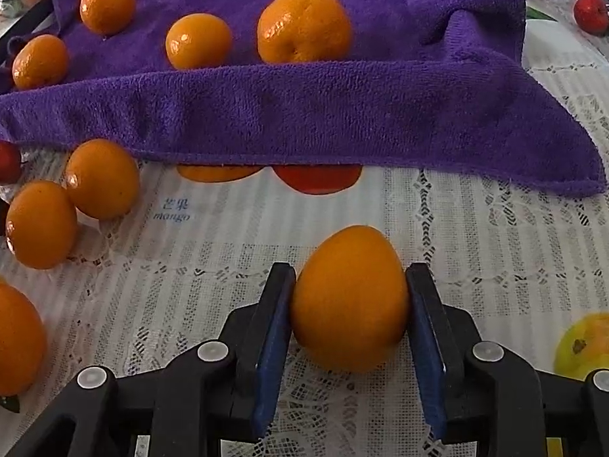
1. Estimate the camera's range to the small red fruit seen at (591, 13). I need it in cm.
21.9 cm
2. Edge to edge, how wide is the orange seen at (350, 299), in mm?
30 mm
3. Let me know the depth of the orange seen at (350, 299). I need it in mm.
98 mm
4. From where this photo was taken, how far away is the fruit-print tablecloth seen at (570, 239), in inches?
5.2 in
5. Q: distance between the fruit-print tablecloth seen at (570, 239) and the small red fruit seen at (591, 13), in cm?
17.6 cm
